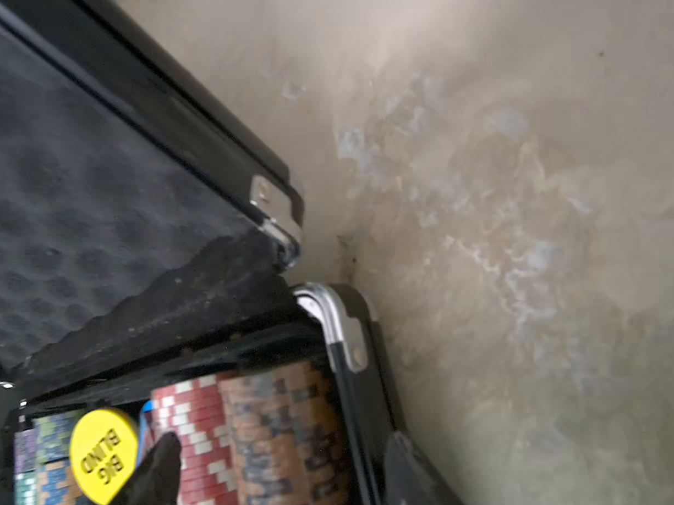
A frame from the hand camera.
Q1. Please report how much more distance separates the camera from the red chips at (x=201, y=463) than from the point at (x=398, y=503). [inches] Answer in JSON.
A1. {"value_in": 1.9}

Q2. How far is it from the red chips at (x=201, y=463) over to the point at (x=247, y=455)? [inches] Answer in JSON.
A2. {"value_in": 1.0}

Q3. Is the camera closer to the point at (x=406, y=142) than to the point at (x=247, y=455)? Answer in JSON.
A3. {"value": false}

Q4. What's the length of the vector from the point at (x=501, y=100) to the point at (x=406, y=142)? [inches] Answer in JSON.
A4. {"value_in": 1.2}

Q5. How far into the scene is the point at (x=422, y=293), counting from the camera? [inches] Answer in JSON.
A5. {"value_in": 5.2}

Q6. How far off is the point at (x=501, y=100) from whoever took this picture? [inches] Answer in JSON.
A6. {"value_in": 4.8}

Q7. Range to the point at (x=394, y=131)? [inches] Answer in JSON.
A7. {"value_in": 5.6}

